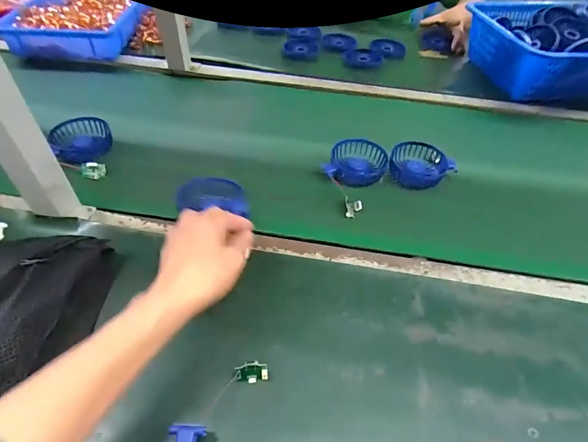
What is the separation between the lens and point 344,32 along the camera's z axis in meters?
0.878

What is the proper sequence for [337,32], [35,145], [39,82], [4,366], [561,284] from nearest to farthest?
[4,366]
[35,145]
[561,284]
[39,82]
[337,32]

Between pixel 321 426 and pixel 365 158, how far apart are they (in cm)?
38.5

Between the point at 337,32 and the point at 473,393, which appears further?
the point at 337,32

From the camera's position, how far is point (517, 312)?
16.59 inches

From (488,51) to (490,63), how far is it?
0.027 metres

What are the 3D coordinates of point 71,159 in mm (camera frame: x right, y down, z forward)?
(-340, -94, 559)

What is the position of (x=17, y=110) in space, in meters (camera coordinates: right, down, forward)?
(-0.285, -0.113, 0.377)

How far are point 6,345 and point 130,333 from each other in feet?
0.526

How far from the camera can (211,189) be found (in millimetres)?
484

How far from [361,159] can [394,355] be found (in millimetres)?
308

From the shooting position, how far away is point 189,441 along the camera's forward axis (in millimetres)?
303

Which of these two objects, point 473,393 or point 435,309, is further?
point 435,309

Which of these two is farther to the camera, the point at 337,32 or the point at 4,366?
the point at 337,32

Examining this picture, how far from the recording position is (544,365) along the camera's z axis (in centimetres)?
38.4

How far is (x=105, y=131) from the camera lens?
59.9 cm

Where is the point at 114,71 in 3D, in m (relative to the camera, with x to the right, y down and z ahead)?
(-0.371, -0.310, 0.758)

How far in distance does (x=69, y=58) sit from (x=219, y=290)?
0.704 meters

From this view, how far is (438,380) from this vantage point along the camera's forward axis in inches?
14.55

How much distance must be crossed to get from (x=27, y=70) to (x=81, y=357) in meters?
0.784

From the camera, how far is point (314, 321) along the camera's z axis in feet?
1.295

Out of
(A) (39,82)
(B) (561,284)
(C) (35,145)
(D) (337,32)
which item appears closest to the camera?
(C) (35,145)

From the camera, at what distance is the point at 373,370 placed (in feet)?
1.227
